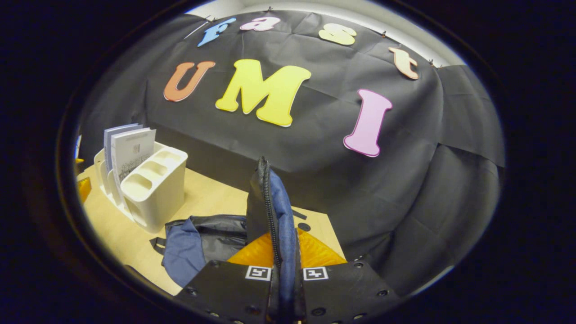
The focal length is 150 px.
Q1. Say whether pixel (239, 177) is located less than 100 cm from the camera that shot this. (yes/no)
A1. Yes

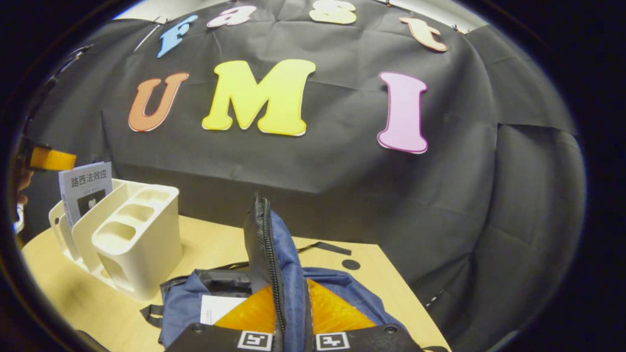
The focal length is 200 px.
Q2. Say whether the black strap at (326, 247) is located less than 40 cm from the camera that shot this. (yes/no)
A2. No

